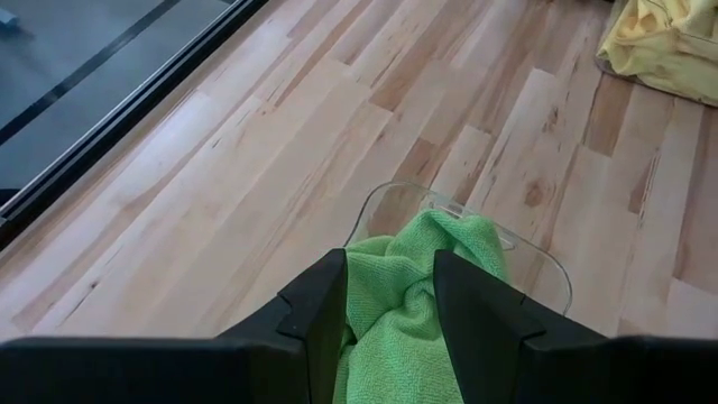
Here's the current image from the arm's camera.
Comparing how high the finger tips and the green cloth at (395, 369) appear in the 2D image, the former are higher.
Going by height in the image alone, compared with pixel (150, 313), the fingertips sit higher.
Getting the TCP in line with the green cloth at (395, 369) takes 0.012 m to the right and 0.126 m down.
